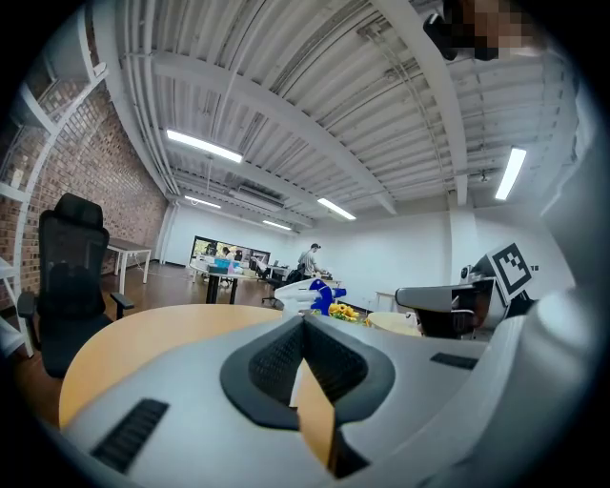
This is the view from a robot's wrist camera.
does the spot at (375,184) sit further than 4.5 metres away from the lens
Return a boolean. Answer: False
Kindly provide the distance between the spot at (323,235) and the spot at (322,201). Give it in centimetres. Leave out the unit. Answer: 237.3
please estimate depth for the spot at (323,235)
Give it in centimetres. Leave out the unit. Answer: 553.8
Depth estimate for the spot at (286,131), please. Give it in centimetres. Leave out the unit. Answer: 202.7
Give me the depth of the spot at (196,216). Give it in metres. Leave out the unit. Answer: 4.414
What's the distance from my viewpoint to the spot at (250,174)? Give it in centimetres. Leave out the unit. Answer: 303.1
